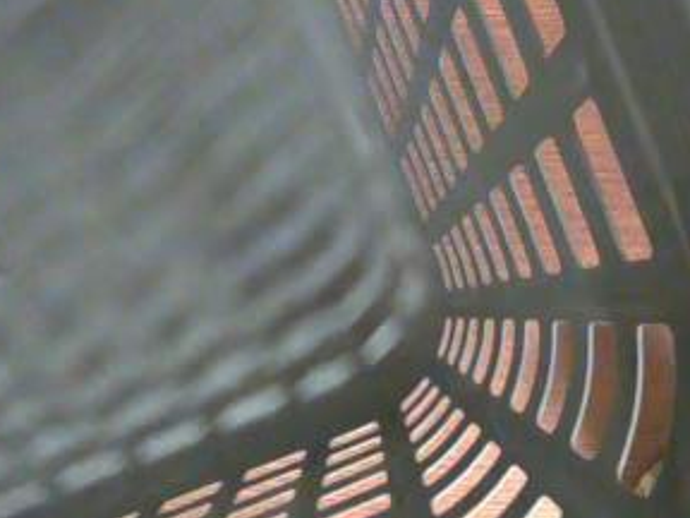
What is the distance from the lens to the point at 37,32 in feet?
1.13

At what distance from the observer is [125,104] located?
34.0 centimetres

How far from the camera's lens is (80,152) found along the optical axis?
1.116 feet

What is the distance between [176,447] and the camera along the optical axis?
33.2 cm

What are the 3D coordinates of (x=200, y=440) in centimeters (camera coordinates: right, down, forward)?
(-6.2, 7.8, 33.2)

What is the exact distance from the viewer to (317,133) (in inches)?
13.12

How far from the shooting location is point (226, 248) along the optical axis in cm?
33.5

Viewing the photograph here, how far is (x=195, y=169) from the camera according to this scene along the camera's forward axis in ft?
1.10

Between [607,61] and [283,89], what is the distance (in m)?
0.24

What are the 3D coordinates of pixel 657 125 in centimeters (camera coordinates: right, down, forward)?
(3.8, -1.6, 9.6)

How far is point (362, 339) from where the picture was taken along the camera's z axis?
32.9 centimetres

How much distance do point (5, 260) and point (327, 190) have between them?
144 millimetres

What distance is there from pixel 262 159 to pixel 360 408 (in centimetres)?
11.4

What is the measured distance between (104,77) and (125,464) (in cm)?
16.8

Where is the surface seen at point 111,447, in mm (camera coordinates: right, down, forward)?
(-101, 82, 334)

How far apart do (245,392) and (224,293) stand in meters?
0.04

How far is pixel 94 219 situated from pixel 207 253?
0.170 feet

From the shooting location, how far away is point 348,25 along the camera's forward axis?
1.022ft
